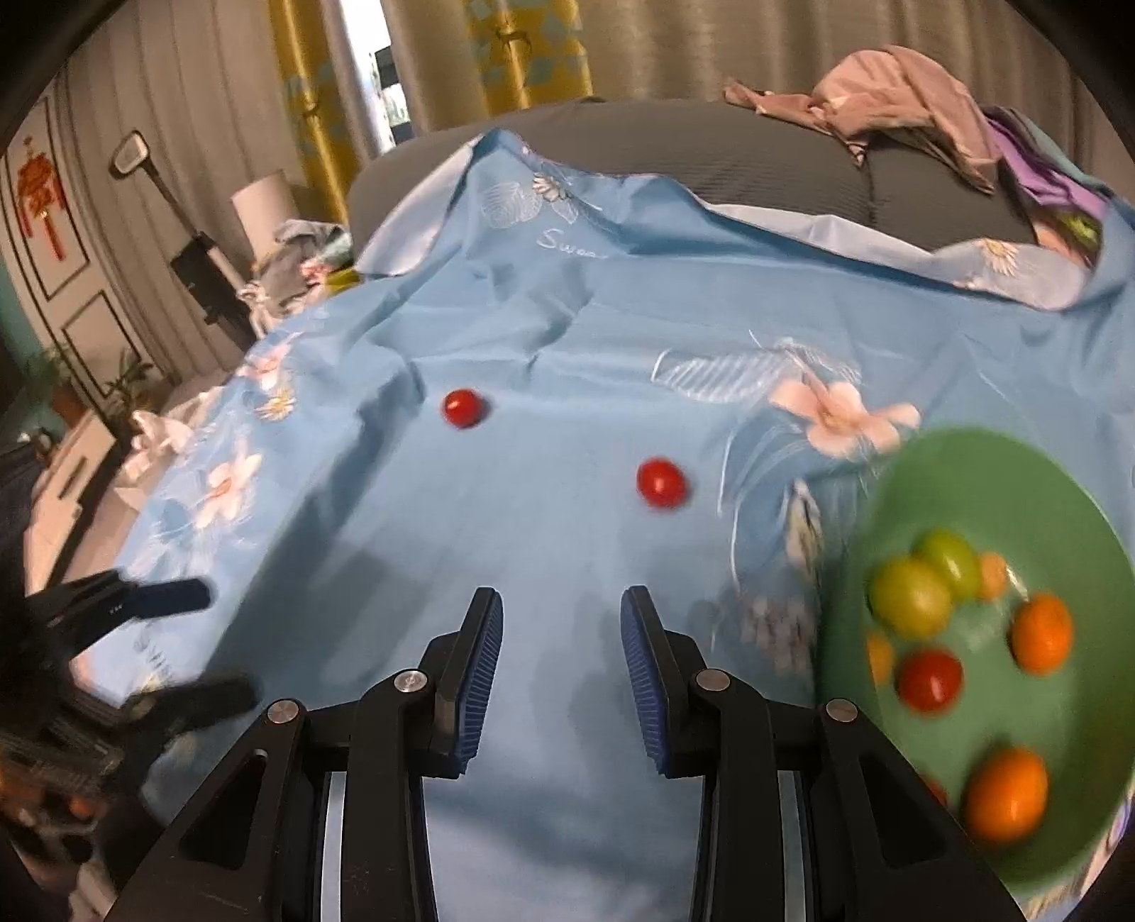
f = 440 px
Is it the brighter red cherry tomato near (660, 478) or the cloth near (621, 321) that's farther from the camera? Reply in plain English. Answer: The cloth, I'd say.
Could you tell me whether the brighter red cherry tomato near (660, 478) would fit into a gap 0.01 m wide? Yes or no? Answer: no
